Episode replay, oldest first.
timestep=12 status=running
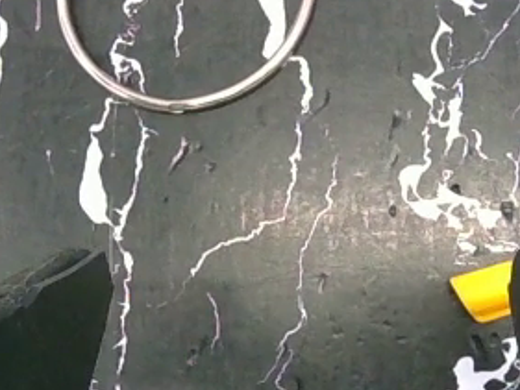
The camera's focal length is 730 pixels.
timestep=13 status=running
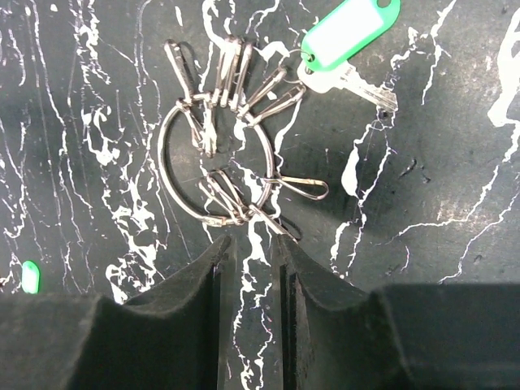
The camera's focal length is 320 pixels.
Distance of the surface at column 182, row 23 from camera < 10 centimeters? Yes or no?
No
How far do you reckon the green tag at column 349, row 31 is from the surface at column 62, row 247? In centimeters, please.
About 30.3 centimeters
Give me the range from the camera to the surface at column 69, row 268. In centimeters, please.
About 30.8 centimeters
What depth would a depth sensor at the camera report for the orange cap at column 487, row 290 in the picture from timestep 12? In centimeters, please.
About 19.4 centimeters
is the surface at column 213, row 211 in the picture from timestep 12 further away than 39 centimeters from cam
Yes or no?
No
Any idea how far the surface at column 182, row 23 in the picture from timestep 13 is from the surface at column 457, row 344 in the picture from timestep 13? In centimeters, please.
About 20.1 centimeters
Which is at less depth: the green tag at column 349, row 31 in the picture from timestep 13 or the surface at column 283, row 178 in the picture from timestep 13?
The green tag at column 349, row 31 in the picture from timestep 13
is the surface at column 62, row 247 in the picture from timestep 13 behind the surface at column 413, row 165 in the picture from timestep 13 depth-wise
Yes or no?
Yes
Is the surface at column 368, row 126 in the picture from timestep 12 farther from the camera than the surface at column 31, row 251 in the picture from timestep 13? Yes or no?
No
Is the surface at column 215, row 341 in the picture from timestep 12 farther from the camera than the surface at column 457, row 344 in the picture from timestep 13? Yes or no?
Yes
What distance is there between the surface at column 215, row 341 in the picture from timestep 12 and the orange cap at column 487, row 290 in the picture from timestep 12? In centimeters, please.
About 8.0 centimeters
